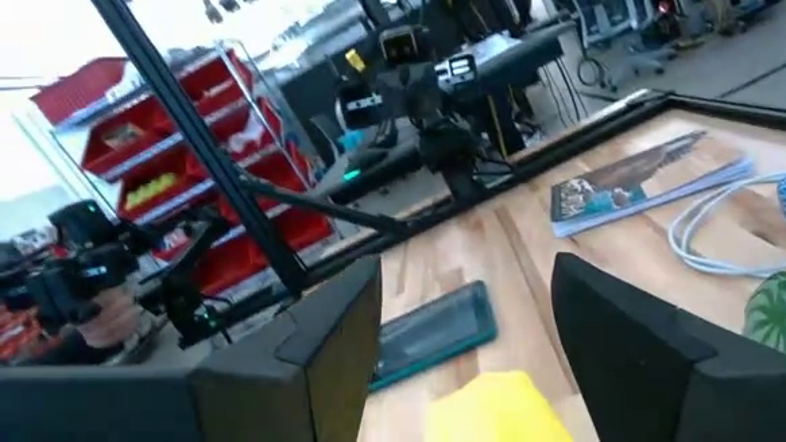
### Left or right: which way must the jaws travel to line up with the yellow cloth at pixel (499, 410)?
right

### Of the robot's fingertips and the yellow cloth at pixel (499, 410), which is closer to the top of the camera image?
the robot's fingertips

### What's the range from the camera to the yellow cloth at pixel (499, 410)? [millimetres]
315

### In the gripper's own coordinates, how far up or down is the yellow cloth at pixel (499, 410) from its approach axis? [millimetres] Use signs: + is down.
197

